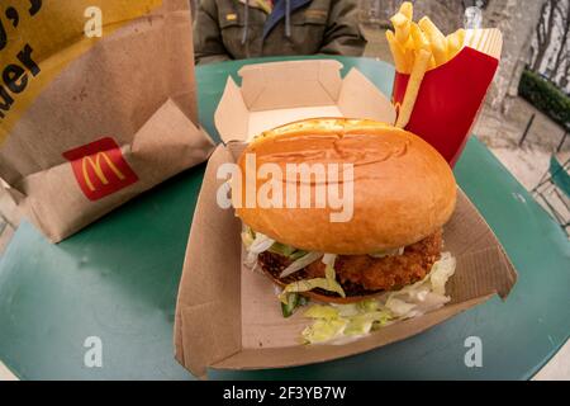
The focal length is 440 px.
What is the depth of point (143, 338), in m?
0.233
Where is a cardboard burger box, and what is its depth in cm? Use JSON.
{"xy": [246, 296], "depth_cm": 26.8}
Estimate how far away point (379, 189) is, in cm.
21.5
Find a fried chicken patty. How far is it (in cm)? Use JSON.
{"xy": [366, 268], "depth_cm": 24.2}
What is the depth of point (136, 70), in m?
0.262
